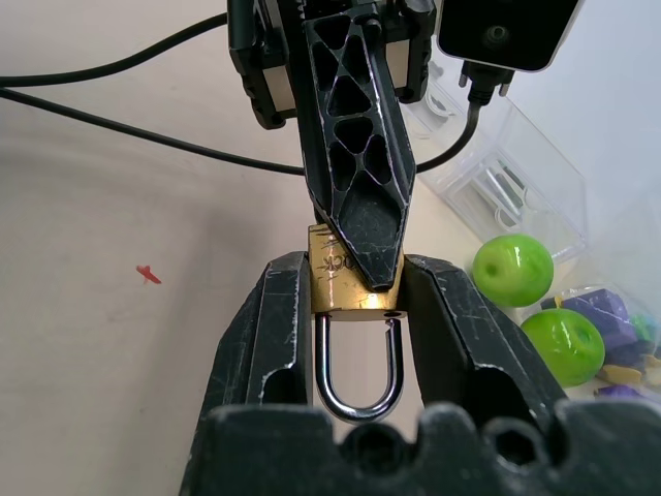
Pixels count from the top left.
What's the 3D distance the brass padlock at (351, 287) to the surface at (235, 249)?
Answer:
19.5 cm
What's the 3D distance the surface at (548, 158) to the surface at (76, 254)?
Answer:
54.6 cm
What's the 3D distance the surface at (468, 287) to the surface at (629, 334)?
Answer:
43.5 cm
What's the 3D distance the surface at (599, 428) to the surface at (644, 40)?
Answer:
66.1 cm
Which is nearer in depth, the surface at (468, 287) or the surface at (644, 40)?
Answer:
the surface at (468, 287)
From this vantage point, how far off is the brass padlock at (351, 287)?
Answer:
9.6 cm
Does the surface at (629, 334) appear closer to the camera than the surface at (548, 158) in this picture? Yes or no?
Answer:
yes
Find the distance between the surface at (235, 249) and the camera.
Answer:
27.9 cm
